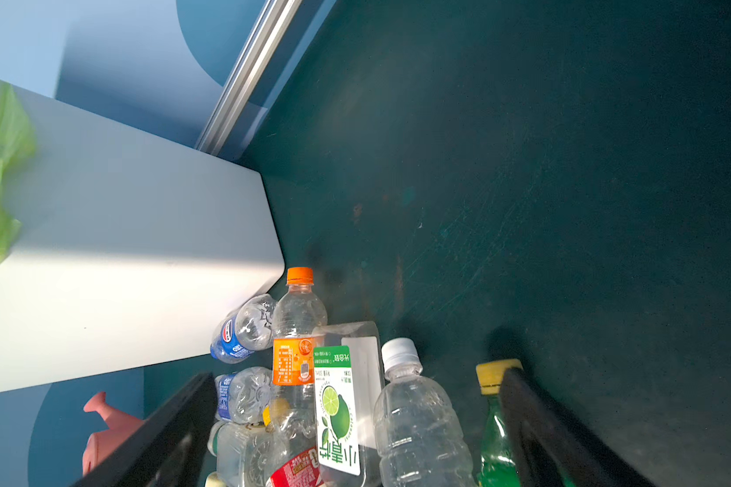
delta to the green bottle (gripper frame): Right: 4 inches, down: 5 inches, forward: 1 inch
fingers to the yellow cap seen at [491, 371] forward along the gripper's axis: 3 inches
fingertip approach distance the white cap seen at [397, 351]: 4 inches
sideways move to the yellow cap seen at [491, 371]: Right: 4 inches
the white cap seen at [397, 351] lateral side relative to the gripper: Right
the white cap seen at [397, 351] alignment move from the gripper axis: Right: 2 inches, down: 5 inches
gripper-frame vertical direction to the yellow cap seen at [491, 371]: Down
